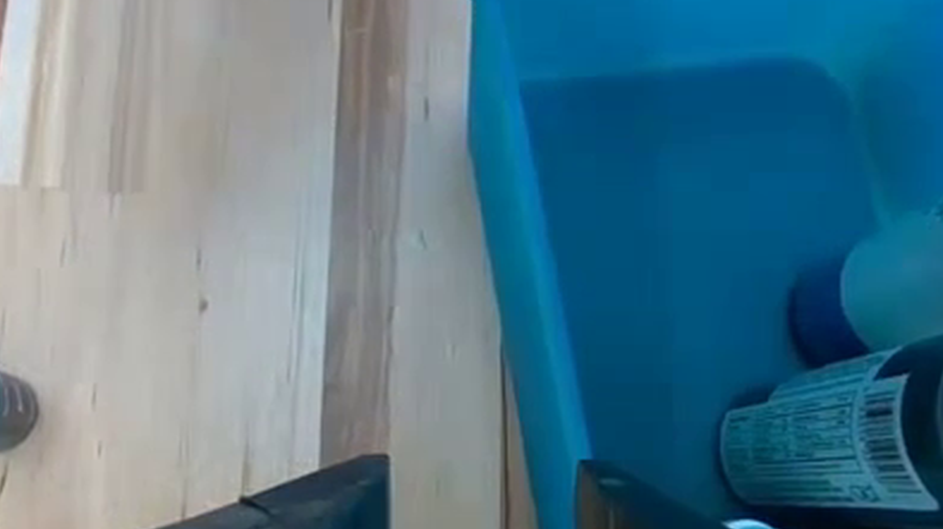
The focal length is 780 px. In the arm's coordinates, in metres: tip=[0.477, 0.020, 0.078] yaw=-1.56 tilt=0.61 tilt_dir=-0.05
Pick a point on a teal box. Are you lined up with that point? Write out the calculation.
Teal box: pixel (719, 283)
Going straight down, the gripper lands at: (445, 517)
Offset right in the picture ~ 0.074 m
Offset up in the picture ~ 0.061 m
Picture right, in the arm's axes = (cos(yaw), sin(yaw)) = (cos(-1.56), sin(-1.56)) = (0.011, -1.000)
Picture up, in the arm's axes = (-sin(yaw), cos(yaw)) = (1.000, 0.011)
Move = offset right * picture right + offset up * picture up = 0.074 * (0.011, -1.000) + 0.061 * (1.000, 0.011) = (0.062, -0.073) m
New position = tip + move = (0.477, 0.020) + (0.062, -0.073) = (0.539, -0.053) m
Distance to move = sqrt(0.062**2 + (-0.073)**2) = 0.096 m
Lined up (within 0.02 m)? 0.096 >= 0.02, so no
